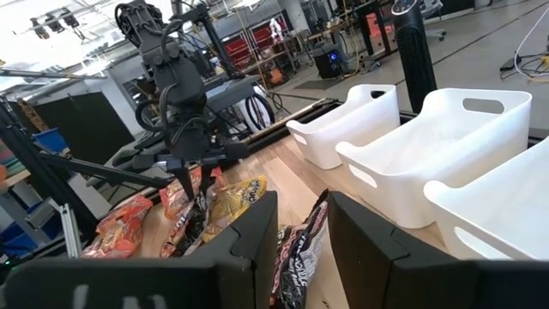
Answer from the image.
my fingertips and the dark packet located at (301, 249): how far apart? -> The gap is 19.3 centimeters.
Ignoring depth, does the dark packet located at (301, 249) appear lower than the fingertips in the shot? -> Yes.
